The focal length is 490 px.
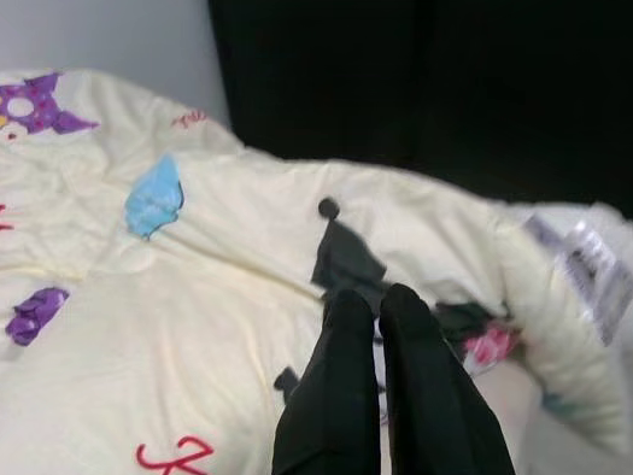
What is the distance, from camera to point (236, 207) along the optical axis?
452 mm

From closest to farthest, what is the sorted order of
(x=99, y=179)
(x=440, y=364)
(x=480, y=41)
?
(x=440, y=364) → (x=99, y=179) → (x=480, y=41)

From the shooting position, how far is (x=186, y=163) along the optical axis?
48.4 centimetres

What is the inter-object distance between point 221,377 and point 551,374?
1.023ft

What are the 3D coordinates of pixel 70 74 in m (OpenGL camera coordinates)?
(-0.346, 0.230, -0.707)

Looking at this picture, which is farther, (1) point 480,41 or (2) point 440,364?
(1) point 480,41

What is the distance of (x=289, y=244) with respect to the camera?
0.43 metres

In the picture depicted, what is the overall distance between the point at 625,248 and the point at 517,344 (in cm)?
14.2

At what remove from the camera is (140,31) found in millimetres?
990

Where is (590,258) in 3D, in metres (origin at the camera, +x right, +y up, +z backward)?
(0.257, -0.020, -0.447)

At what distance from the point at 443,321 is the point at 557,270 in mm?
113

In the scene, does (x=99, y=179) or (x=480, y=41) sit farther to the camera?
(x=480, y=41)

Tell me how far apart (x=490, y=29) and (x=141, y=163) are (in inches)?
24.73

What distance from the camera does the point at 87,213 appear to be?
22.24 inches

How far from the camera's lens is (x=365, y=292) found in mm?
396

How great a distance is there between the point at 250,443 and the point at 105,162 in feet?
1.40

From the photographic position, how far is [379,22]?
93.5 centimetres

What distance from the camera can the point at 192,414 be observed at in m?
0.34

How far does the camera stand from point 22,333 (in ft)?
1.45

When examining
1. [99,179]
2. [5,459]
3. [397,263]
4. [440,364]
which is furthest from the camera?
[99,179]

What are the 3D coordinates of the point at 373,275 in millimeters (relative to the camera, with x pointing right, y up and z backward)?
(47, -32, -404)

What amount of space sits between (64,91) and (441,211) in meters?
0.55

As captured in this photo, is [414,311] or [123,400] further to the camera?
[123,400]
